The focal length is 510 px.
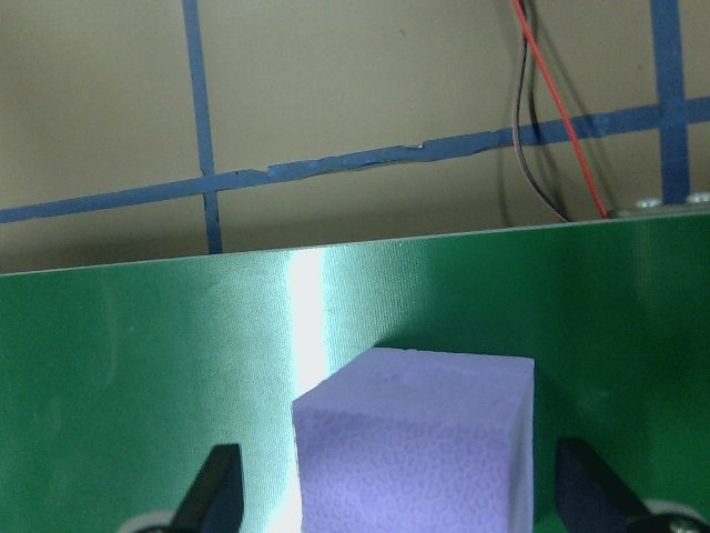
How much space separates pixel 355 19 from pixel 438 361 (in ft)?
0.604

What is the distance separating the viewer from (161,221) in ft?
1.065

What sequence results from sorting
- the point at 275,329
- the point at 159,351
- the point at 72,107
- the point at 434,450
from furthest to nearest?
the point at 72,107, the point at 159,351, the point at 275,329, the point at 434,450

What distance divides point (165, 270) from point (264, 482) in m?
0.105

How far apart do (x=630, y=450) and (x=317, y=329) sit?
0.389ft

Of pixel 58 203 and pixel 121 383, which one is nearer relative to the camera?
pixel 121 383

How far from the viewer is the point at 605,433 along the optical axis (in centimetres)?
17.1

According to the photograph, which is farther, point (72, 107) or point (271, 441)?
point (72, 107)

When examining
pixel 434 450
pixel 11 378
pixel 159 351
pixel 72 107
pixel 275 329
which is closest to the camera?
pixel 434 450

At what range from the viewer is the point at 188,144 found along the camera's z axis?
12.29 inches

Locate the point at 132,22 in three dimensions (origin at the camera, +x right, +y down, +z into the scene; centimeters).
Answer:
(-14.2, -15.2, 32.0)

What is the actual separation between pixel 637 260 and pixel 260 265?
14.1cm

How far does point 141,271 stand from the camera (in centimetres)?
24.3

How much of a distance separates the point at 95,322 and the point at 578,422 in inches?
8.79

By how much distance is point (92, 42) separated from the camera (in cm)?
33.5

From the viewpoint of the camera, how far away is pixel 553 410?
0.176 meters

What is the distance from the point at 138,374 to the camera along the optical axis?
0.247 metres

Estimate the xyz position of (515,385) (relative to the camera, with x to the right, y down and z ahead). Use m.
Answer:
(0.047, 0.036, 0.154)

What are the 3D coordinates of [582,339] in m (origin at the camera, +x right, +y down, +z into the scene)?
(0.075, 0.024, 0.171)

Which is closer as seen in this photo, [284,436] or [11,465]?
[284,436]

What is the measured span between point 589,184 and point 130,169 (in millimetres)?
272

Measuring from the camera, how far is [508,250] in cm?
17.7

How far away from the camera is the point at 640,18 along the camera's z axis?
8.50 inches
